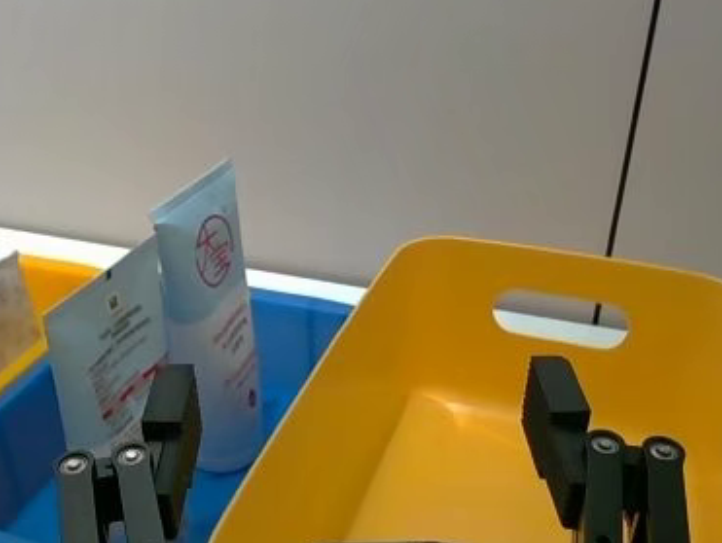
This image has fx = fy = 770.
Q: what's the real distance the surface at (x=635, y=166) to the surface at (x=427, y=401)
I need it in centimeters. Answer in JSON.
A: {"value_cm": 22.1}
Q: How far is the surface at (x=705, y=63) from where the picture was taken, in centimeters? Answer in JSON.
A: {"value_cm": 49.7}
Q: Work out how far the surface at (x=635, y=166) is from the camera's viewpoint. I need it in centimeters. Answer in JSON.
A: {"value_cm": 54.5}
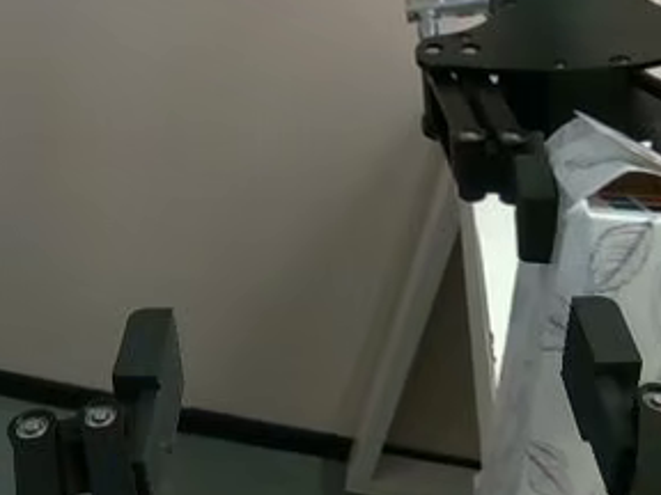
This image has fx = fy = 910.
Q: what's the real distance the surface at (x=40, y=154) to the surface at (x=251, y=189)
I need it in centimeters. Answer in JSON.
A: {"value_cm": 26.4}
Q: How far is the surface at (x=40, y=154) from where the picture was taken, in centimeters? Answer in JSON.
A: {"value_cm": 111.4}
Q: Work out how far the surface at (x=65, y=209) is from the camera's viewpoint. I need it in centimeters. Answer in JSON.
A: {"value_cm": 116.3}
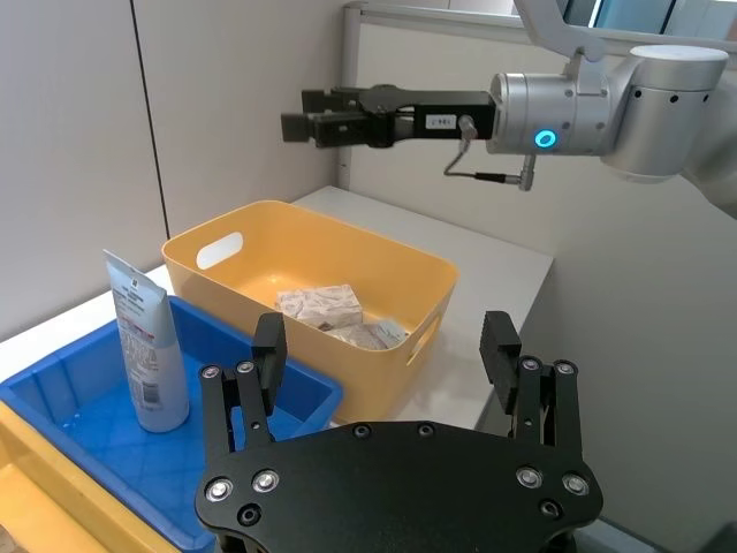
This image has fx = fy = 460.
Q: what's the real distance the surface at (x=696, y=532) to the surface at (x=43, y=222)
I need it in centimeters. Answer in JSON.
A: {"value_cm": 139.0}
Q: How far is the surface at (x=618, y=513) from where the picture was taken, in centimeters? Answer in JSON.
A: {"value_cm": 110.7}
Q: Work out how far the surface at (x=447, y=249) is from the camera's viewpoint. I need it in centimeters. Answer in JSON.
A: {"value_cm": 88.1}
